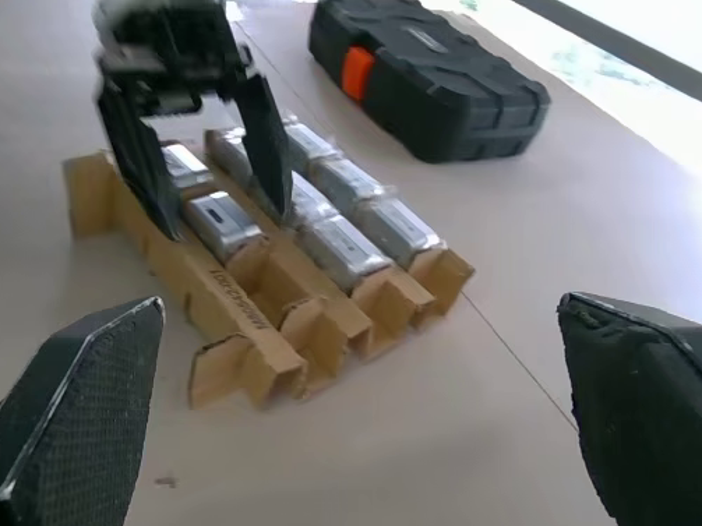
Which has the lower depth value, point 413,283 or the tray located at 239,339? Depth-wise, of point 413,283 and the tray located at 239,339, the nearer is the tray located at 239,339.
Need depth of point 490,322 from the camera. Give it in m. The z-distance from the camera to point 490,322 is 0.352 m.
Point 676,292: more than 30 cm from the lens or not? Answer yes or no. yes
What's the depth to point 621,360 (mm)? In this image, the depth of point 621,360 is roughly 80 mm.
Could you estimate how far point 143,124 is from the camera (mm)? The range from the camera to point 143,124 is 253 mm.
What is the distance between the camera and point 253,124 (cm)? Point 253,124 lies at roughly 28.8 cm from the camera.
